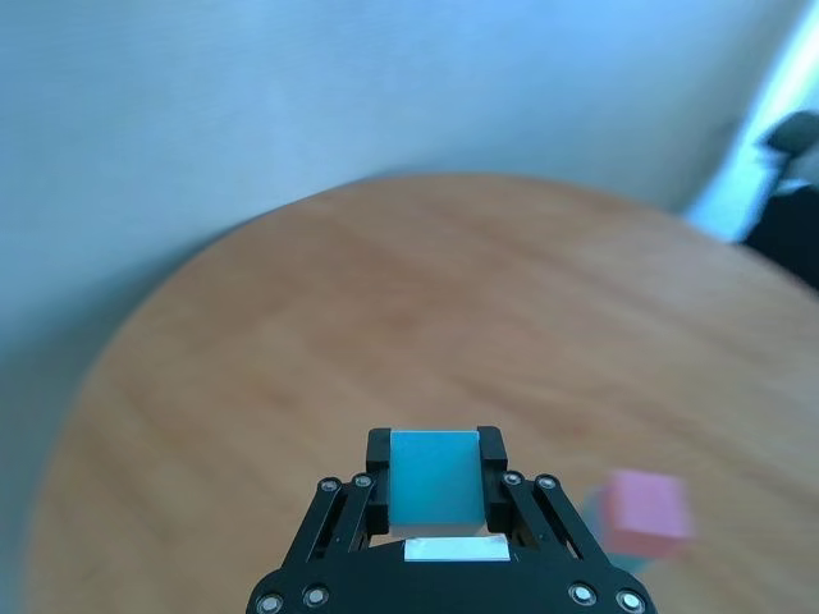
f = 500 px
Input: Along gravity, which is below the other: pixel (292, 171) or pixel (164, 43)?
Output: Pixel (292, 171).
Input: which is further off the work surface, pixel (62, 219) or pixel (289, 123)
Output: Pixel (289, 123).
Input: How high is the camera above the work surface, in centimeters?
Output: About 29.2 cm.
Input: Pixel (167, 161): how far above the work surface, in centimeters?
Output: About 7.8 cm.
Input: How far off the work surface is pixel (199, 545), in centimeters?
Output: About 0.0 cm.
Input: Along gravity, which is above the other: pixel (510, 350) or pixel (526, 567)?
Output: Pixel (526, 567).
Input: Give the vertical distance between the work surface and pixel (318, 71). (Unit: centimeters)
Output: About 11.9 cm.
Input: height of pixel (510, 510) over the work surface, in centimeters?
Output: About 15.6 cm.
